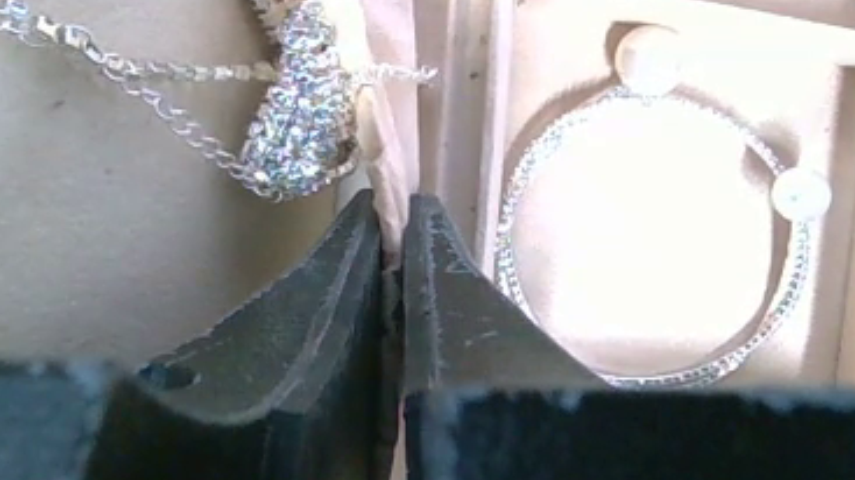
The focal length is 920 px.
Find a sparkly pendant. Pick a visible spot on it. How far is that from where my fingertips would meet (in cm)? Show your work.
Where the fingertips would meet: at (398, 214), depth ≈ 14.9 cm
Sparkly pendant: at (301, 136), depth ≈ 12.6 cm
Forward = object depth − fingertip depth = 12.6 − 14.9 = -2.3 cm
Right of the fingertips ≈ -1.3 cm
Down from the fingertips ≈ -1.3 cm
Total distance = √(forward² + right² + down²) = √((-2.3)² + (-1.3)² + (-1.3)²) = 2.9 cm
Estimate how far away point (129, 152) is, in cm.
11.0
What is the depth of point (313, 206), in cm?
14.7
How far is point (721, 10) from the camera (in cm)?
18.9
